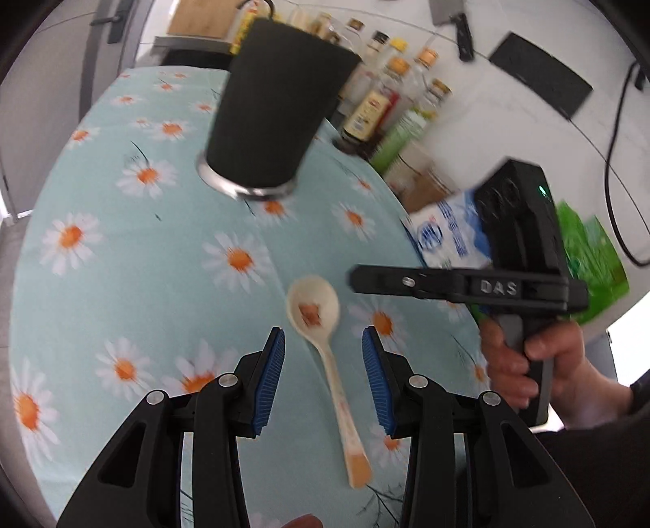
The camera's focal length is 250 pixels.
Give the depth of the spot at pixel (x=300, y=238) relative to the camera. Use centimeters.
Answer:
About 23.1 cm
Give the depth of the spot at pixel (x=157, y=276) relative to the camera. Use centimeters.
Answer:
About 14.5 cm
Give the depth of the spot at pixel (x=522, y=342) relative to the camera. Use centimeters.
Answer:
About 13.3 cm
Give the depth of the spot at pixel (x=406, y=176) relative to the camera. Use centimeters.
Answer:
About 35.6 cm
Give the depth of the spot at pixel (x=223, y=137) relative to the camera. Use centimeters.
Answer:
About 18.8 cm
